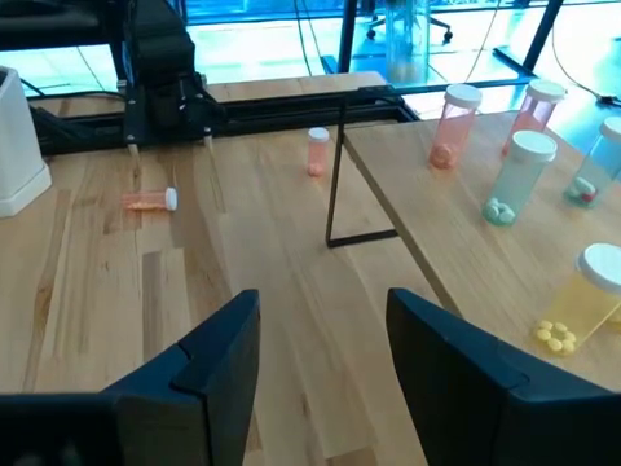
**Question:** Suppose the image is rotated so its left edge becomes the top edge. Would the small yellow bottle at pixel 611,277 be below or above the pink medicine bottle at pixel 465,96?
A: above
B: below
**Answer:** B

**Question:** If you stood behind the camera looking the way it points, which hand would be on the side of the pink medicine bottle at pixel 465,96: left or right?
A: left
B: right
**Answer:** B

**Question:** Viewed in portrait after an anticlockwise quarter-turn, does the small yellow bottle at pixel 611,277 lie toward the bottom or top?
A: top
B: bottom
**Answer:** A

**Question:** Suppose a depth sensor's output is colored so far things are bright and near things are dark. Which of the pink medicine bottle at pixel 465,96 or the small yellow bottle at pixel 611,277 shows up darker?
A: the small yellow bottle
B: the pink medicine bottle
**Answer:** A

